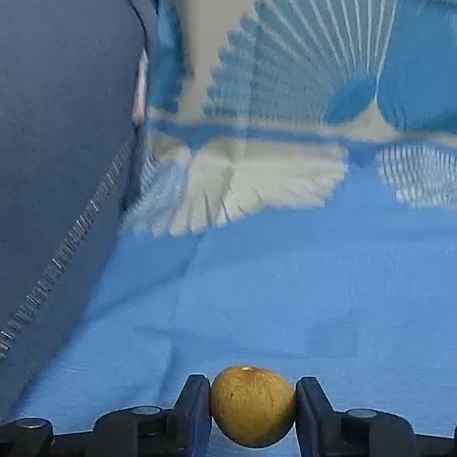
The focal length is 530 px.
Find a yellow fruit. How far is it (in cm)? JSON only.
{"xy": [253, 406], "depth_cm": 14.1}
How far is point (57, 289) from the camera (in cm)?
25.4
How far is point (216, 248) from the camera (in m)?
0.32
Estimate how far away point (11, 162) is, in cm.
20.2
